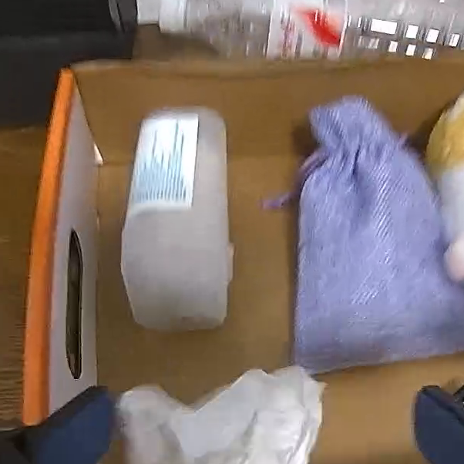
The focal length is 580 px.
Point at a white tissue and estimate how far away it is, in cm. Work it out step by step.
Position in the image: (223, 458)
Opposite edges: (126, 455), (311, 449)
Span in pixels = √((311 - 126)² + (455 - 449)²) = 185 px
Physical span ≈ 6.8 cm
Depth = focal length · physical span / span in pixels = 580 · 6.8 / 185 = 21.3 cm
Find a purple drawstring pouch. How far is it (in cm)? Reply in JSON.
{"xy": [377, 295], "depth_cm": 24.8}
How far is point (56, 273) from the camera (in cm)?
20.9
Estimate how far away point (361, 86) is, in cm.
29.5
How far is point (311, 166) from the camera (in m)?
0.28
